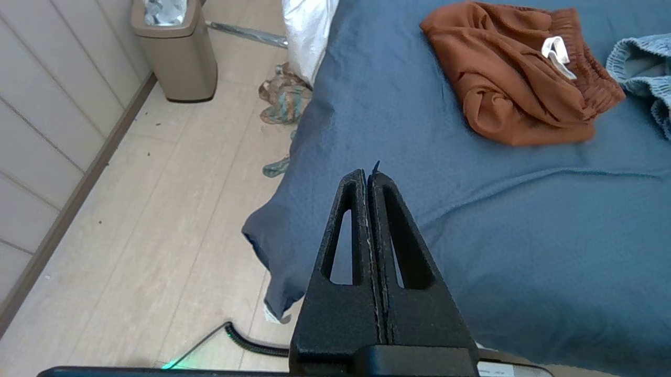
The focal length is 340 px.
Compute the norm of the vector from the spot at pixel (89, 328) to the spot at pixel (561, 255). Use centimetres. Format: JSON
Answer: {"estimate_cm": 95.0}
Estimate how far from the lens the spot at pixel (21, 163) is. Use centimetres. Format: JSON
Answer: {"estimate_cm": 58.0}
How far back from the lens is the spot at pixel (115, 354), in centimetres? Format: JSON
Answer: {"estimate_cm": 77.6}
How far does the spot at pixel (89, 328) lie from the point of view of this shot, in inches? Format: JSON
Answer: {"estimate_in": 30.9}
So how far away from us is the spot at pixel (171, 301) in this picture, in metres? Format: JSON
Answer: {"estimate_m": 0.837}
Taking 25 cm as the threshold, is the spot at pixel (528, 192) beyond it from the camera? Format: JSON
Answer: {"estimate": true}
